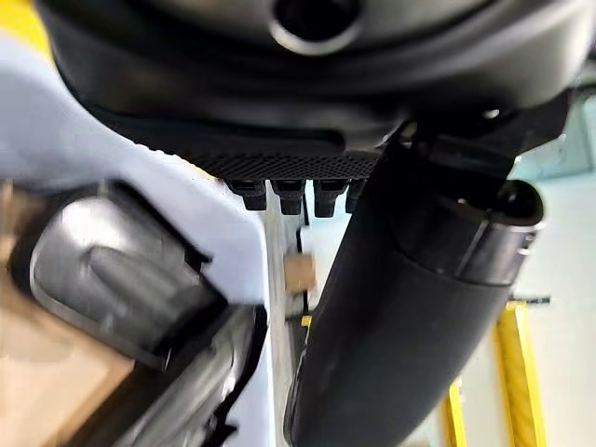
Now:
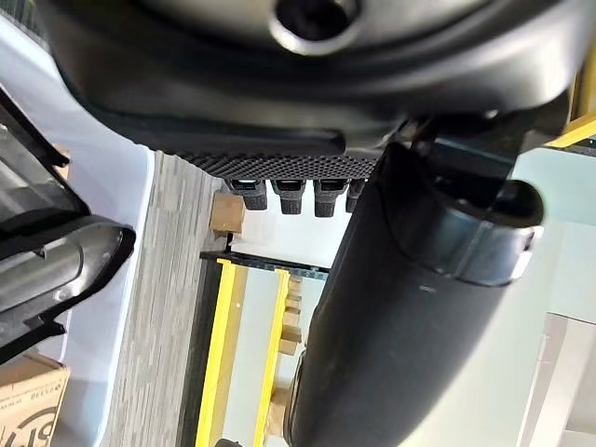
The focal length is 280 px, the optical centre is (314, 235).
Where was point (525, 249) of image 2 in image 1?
on the gripper
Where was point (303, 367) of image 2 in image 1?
on the gripper
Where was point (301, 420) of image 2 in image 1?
on the gripper
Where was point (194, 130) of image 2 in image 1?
on the gripper
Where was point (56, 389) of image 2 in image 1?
out of view
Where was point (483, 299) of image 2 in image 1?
on the gripper
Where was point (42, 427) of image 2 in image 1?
out of view
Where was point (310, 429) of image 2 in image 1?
on the gripper
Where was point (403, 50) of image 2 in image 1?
on the gripper
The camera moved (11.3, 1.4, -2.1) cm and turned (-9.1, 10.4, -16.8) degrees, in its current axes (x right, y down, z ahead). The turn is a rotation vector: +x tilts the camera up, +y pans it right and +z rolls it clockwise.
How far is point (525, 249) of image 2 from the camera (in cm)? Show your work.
In image 1: it moves with the camera, so can't triangulate
Depth: about 5.4 cm
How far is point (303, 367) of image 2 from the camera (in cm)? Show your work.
In image 1: it moves with the camera, so can't triangulate
Depth: about 8.4 cm
